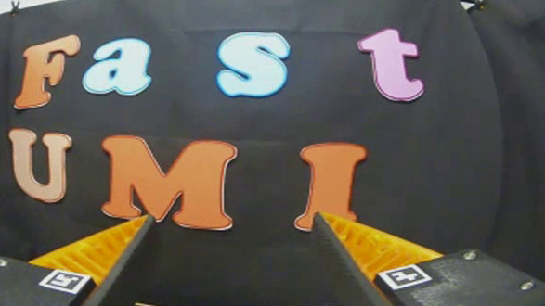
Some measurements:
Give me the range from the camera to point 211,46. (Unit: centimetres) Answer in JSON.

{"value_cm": 83.5}

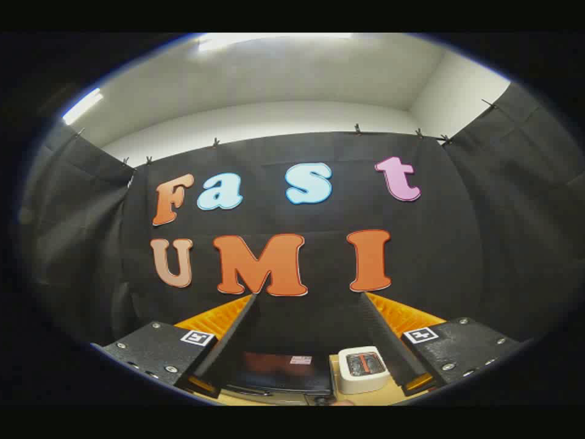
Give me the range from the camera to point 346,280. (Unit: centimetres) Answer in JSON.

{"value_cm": 77.2}

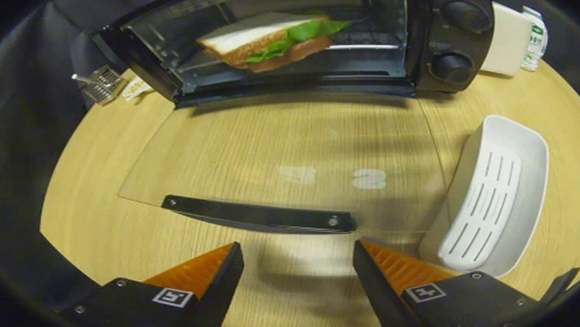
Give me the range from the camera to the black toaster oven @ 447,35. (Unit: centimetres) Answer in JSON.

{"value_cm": 13.3}

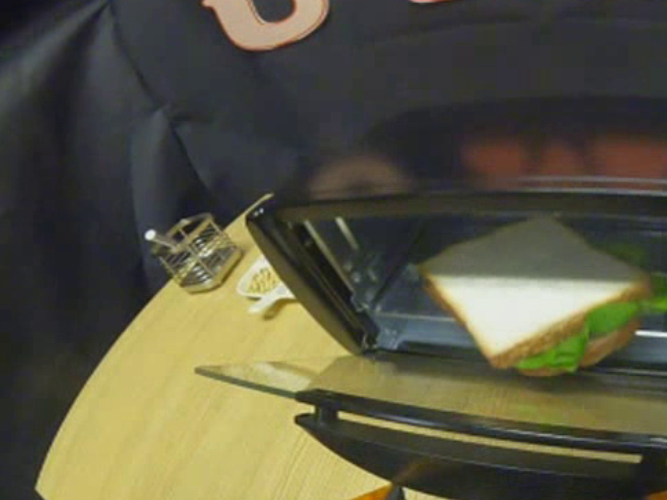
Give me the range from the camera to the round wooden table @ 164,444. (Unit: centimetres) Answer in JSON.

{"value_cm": 41.8}

